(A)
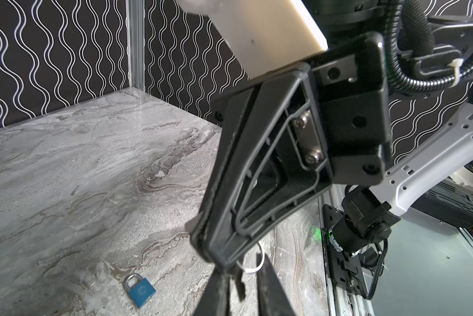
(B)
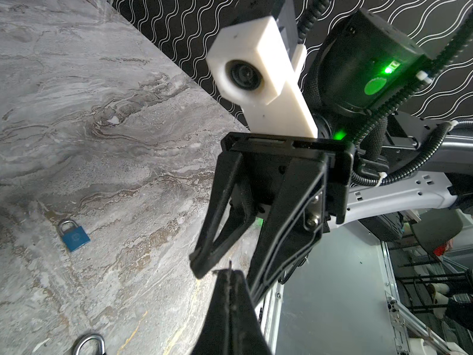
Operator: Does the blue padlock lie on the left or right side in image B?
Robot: Left.
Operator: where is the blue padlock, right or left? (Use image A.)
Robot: Left.
